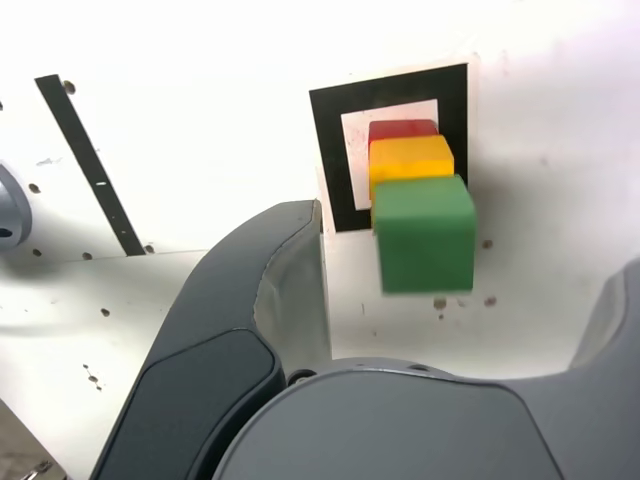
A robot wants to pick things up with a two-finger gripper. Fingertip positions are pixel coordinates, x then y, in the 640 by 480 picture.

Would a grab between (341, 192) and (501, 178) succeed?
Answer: Yes

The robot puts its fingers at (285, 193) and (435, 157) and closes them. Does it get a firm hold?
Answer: No

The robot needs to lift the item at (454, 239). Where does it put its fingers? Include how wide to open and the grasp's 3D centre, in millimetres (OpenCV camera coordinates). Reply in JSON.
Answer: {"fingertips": [[355, 220], [488, 208]], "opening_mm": 64, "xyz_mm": [50, -13, 191]}

